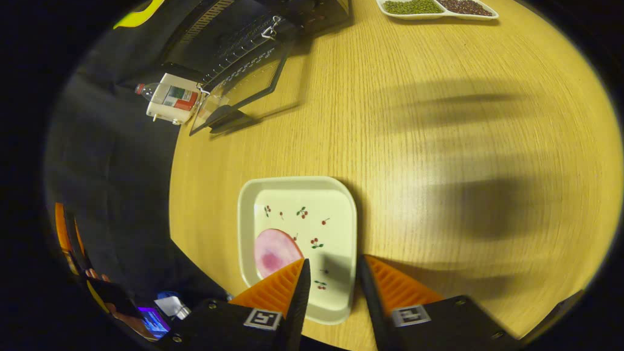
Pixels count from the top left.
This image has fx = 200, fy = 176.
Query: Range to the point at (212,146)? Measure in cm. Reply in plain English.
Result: The point at (212,146) is at a depth of 33.9 centimeters.
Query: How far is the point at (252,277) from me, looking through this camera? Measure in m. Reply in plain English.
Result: The camera sees the point at (252,277) at a depth of 0.189 meters.
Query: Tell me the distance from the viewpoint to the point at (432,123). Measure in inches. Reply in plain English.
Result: The camera is separated from the point at (432,123) by 4.8 inches.
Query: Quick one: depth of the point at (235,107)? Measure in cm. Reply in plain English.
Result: The point at (235,107) is at a depth of 21.0 centimeters.
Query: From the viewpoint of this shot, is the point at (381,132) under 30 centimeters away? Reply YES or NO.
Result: YES
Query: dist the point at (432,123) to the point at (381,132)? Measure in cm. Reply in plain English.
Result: Straight-line distance, the point at (432,123) to the point at (381,132): 4.3 centimeters.
